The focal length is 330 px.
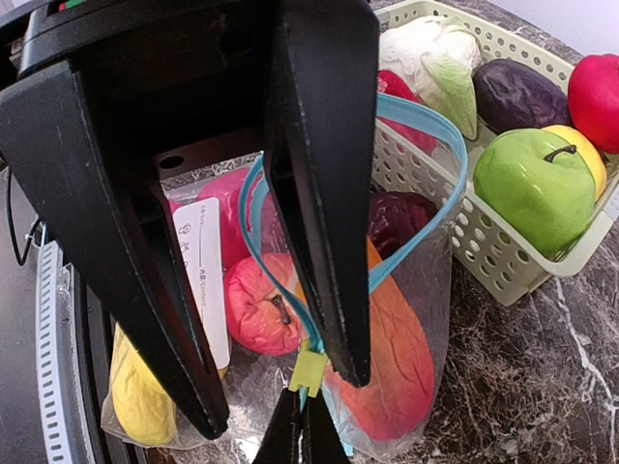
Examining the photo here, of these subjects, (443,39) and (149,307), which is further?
(443,39)

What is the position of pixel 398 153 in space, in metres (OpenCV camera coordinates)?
(0.065, -0.053, 0.209)

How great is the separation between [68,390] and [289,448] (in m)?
0.295

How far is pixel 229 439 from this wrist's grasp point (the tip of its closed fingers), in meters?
0.148

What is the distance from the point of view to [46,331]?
0.275 metres

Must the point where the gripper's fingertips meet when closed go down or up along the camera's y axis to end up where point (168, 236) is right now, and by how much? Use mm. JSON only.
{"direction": "up", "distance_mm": 51}

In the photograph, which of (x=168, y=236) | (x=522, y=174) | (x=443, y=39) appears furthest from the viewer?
(x=443, y=39)

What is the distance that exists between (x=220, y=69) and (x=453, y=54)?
0.889 feet

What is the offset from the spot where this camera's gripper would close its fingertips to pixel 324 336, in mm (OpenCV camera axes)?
(5, -27, -17)

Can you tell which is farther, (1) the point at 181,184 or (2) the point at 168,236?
(1) the point at 181,184

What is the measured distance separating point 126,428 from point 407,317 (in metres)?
0.188

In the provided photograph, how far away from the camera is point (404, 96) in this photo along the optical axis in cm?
24.1

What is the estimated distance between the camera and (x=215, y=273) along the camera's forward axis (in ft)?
0.598

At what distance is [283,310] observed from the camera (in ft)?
0.596

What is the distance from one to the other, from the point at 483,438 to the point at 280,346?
147mm

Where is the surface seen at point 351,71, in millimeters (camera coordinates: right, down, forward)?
(9, -28, 52)

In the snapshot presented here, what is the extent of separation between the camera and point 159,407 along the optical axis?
0.180 metres

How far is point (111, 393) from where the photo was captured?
17.7 cm

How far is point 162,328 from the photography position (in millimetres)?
52

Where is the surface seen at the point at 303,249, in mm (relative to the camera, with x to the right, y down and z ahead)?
(1, 4, 86)

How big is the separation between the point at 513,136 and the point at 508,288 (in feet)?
0.314

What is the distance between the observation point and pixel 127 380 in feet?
0.584

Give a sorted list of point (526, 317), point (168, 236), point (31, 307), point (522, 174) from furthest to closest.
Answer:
point (31, 307), point (526, 317), point (522, 174), point (168, 236)

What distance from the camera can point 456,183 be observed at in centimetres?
16.7

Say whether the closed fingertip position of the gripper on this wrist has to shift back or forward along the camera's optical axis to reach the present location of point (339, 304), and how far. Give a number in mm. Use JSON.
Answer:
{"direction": "back", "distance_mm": 34}

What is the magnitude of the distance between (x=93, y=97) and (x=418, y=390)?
16.1 cm

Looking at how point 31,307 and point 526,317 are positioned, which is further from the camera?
point 31,307
